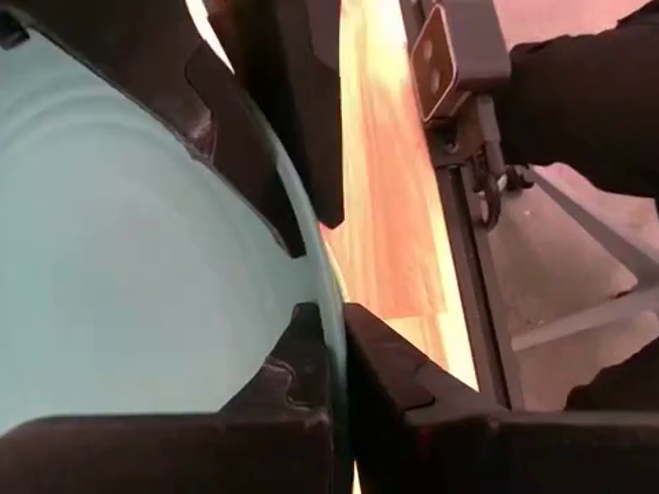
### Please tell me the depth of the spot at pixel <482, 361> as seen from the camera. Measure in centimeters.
22.2 cm

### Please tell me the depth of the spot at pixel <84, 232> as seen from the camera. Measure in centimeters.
14.2 cm

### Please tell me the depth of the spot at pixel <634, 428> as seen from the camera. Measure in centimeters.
3.7 cm

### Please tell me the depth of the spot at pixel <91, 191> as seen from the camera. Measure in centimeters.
14.0 cm

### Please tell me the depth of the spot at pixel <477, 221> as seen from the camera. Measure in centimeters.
24.4 cm

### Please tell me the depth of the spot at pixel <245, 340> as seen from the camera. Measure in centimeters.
12.7 cm

